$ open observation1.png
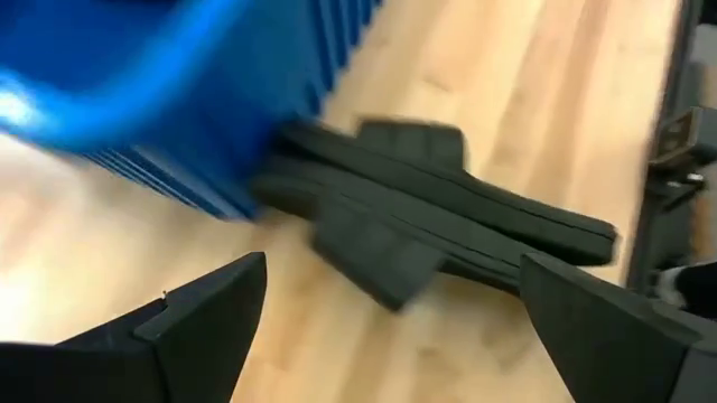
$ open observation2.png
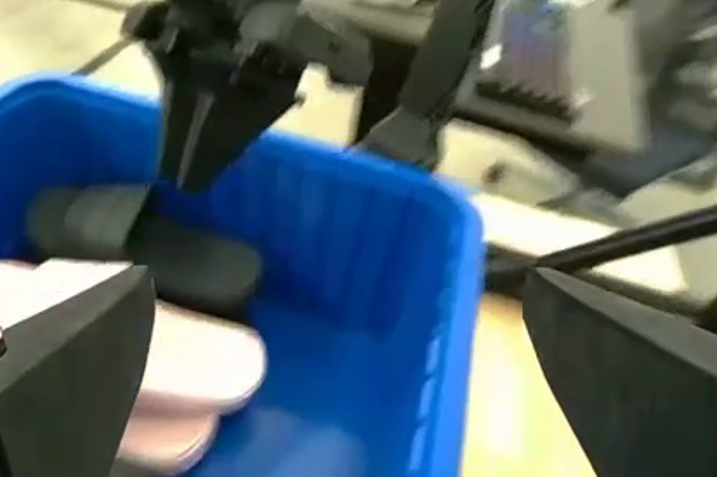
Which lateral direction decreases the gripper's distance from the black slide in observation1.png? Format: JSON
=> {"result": "right"}
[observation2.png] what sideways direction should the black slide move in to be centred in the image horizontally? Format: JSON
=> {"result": "right"}
